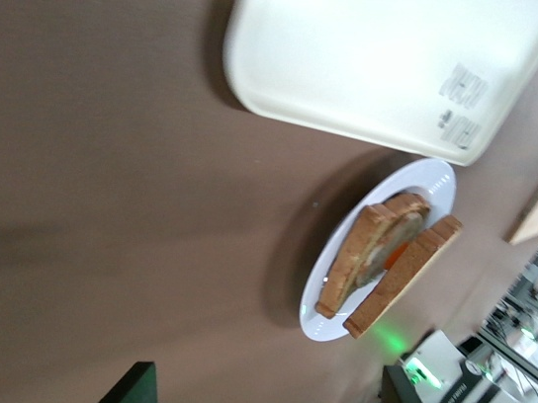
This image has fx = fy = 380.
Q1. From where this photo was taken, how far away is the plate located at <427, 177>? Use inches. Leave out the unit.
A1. 14

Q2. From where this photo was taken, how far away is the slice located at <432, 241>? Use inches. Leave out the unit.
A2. 12

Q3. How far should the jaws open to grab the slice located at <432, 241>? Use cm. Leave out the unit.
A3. 2

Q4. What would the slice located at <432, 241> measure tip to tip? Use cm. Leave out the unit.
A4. 14

